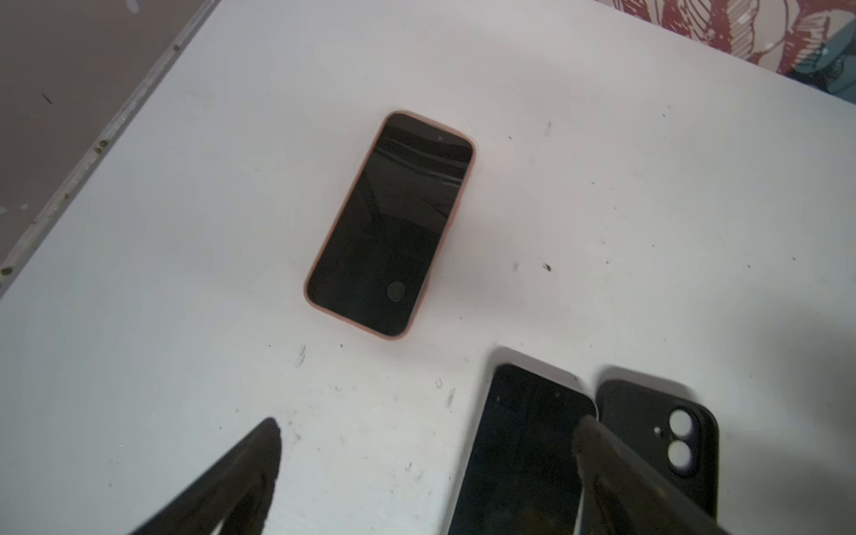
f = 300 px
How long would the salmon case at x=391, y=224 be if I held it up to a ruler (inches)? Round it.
About 6 inches.
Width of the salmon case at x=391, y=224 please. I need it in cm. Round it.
About 7 centimeters.
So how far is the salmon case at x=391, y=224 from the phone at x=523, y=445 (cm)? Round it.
About 16 centimeters.
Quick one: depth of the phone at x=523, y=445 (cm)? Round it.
About 18 centimeters.
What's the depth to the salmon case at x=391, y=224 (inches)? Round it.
About 8 inches.
